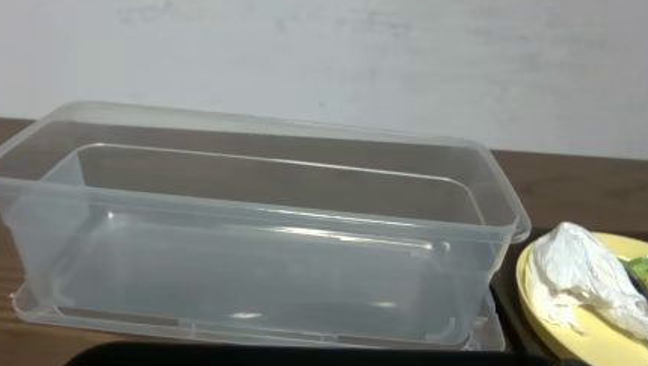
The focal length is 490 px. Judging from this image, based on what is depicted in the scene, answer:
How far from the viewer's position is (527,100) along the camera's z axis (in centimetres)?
59.8

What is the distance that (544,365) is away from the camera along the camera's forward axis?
0.26 metres

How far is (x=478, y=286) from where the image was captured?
0.29m

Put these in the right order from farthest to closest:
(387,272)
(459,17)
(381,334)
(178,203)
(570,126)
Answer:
(570,126) > (459,17) > (381,334) > (387,272) > (178,203)

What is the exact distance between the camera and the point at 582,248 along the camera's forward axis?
1.209 feet

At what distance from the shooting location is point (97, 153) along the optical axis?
1.274ft

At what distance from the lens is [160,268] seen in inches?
11.72

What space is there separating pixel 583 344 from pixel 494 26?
1.200 ft

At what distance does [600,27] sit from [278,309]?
1.615 feet

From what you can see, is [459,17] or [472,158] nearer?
[472,158]

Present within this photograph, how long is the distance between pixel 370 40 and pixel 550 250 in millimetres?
309

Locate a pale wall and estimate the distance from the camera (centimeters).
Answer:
[319,18], 55.0 centimeters

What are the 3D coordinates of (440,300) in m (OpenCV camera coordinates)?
(0.073, 0.074, 0.307)

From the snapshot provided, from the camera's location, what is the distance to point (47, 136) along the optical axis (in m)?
0.34

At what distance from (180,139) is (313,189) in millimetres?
112

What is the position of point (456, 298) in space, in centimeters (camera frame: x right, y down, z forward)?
(8.3, 7.3, 30.5)

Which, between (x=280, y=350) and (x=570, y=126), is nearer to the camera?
(x=280, y=350)

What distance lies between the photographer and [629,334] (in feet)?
1.12
